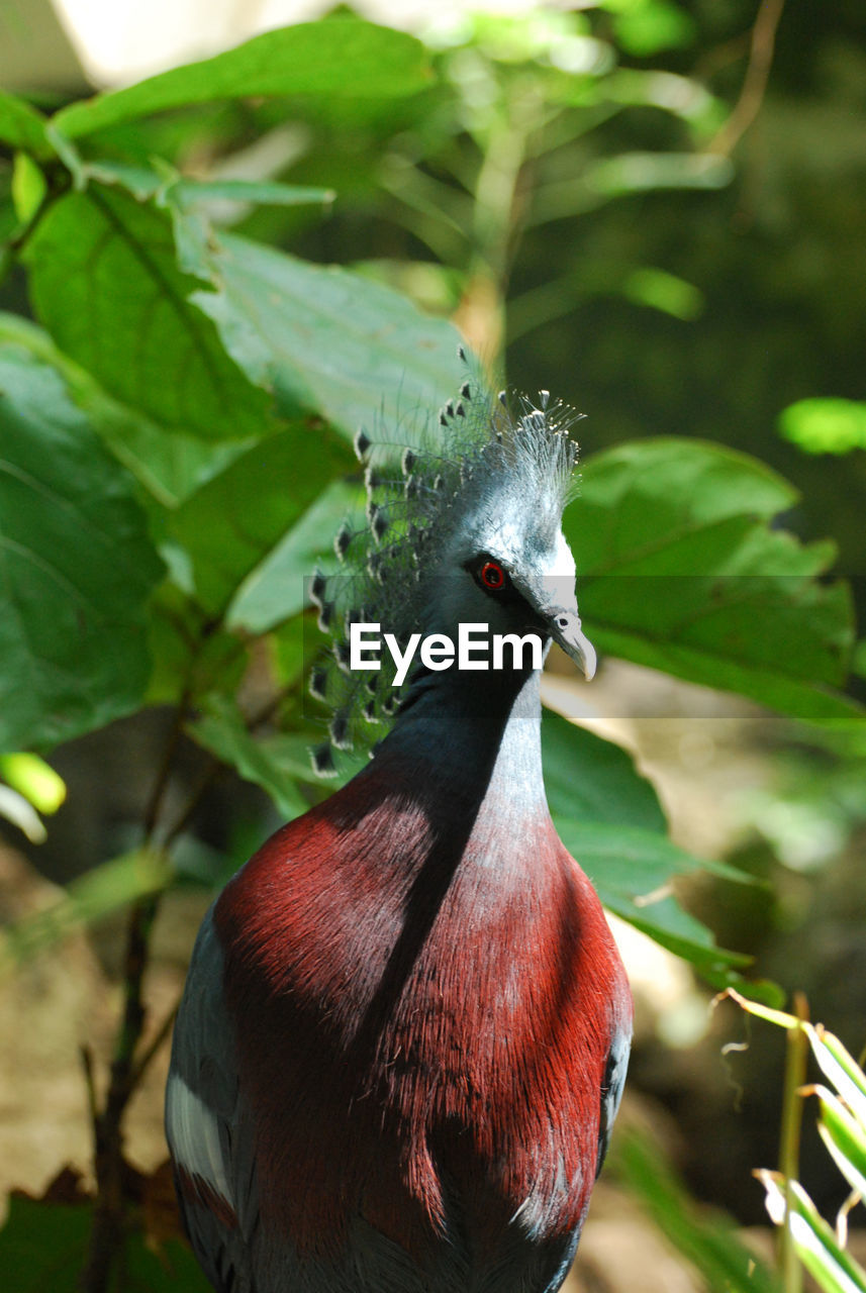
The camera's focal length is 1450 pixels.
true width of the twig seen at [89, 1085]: 0.5 centimeters
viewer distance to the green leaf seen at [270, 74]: 71.8 centimeters
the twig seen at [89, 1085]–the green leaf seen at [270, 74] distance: 50.6 centimeters
